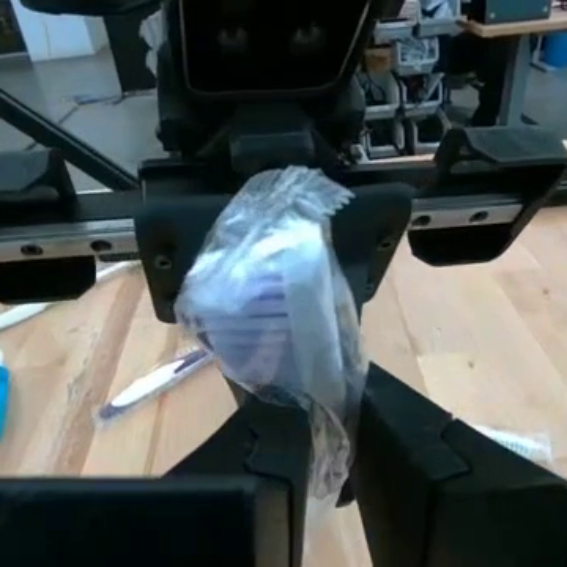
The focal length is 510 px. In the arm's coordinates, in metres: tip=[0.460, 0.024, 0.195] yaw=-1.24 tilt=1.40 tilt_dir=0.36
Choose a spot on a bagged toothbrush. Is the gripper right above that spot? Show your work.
Bagged toothbrush: at (263, 306)
Going straight down, the gripper lands at: (323, 371)
Gap right in the image ≈ -0.009 m
Gap up in the image ≈ -0.013 m, after correcting for the viewing angle (in raw pixels, the point is above the landing spot)
Image right, in the arm's axes = (cos(yaw), sin(yaw)) = (cos(-1.24), sin(-1.24)) = (0.325, -0.946)
Image up, in the arm's axes = (-sin(yaw), cos(yaw)) = (0.946, 0.325)
Move = gap right × image right + gap up × image up = -0.009 × (0.325, -0.946) + (-0.013) × (0.946, 0.325) = (-0.015, 0.004) m
Goal = tip + move = (0.460, 0.024) + (-0.015, 0.004) = (0.445, 0.028) m
Distance to move = √((-0.015)² + 0.004²) = 0.016 m
Lined up (within 0.02 m)? 0.016 < 0.02, so yes
